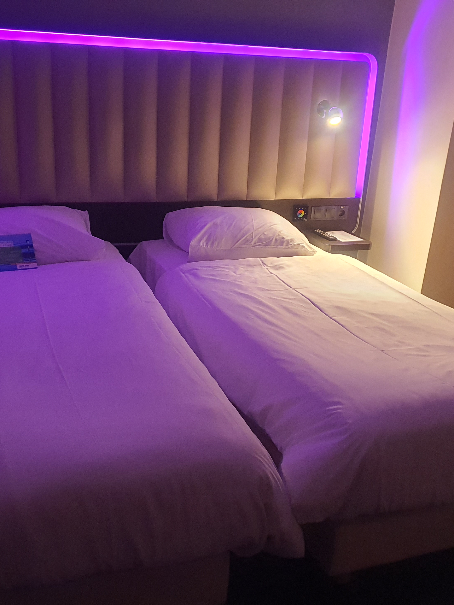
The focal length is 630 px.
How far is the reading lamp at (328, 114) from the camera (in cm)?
328.3
